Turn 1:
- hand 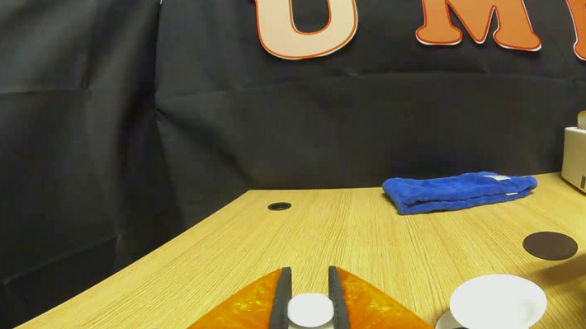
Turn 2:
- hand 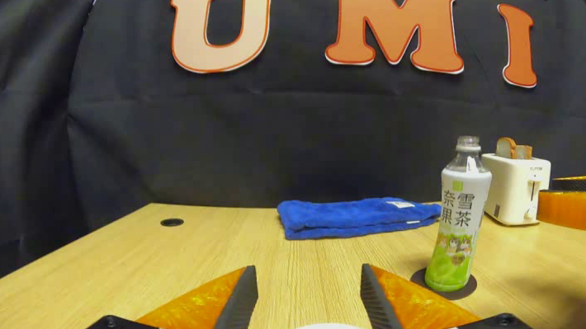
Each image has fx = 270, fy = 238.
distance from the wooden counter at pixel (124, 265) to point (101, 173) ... 17.5 inches
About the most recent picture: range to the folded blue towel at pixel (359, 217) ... 21.2 inches
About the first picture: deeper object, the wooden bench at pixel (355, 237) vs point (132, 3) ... point (132, 3)
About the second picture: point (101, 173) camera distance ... 25.2 inches
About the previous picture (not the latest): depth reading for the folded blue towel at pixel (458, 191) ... 19.3 inches
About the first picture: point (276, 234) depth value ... 18.9 inches
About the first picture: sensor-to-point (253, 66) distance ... 27.7 inches
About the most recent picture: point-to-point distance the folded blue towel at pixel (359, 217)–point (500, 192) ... 13.0 inches
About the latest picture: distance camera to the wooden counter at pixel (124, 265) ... 13.5 inches
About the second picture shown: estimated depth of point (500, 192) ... 17.6 inches
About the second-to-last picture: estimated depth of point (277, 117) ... 28.5 inches
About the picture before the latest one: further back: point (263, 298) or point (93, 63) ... point (93, 63)
